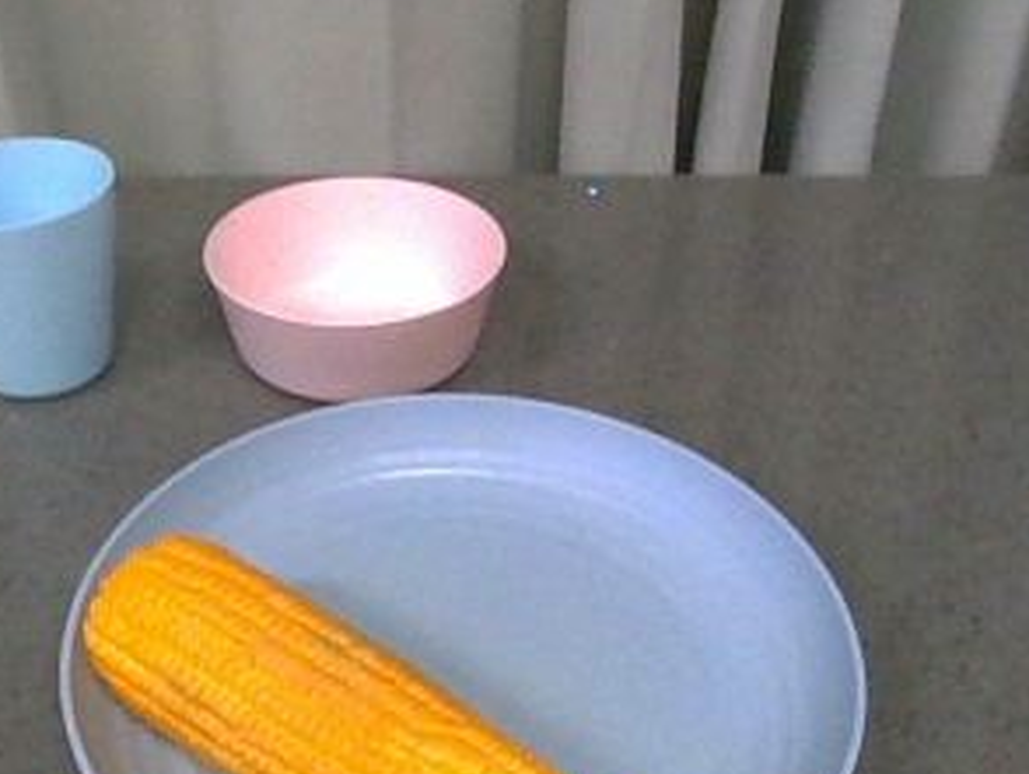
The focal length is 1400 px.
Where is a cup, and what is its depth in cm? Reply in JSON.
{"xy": [22, 246], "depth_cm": 51.0}
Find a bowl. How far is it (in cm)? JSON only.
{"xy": [355, 281], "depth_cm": 61.3}
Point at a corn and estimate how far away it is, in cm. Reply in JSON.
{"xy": [215, 656], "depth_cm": 37.5}
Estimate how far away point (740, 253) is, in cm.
66.3
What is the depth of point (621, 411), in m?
0.55
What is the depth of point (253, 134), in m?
0.72
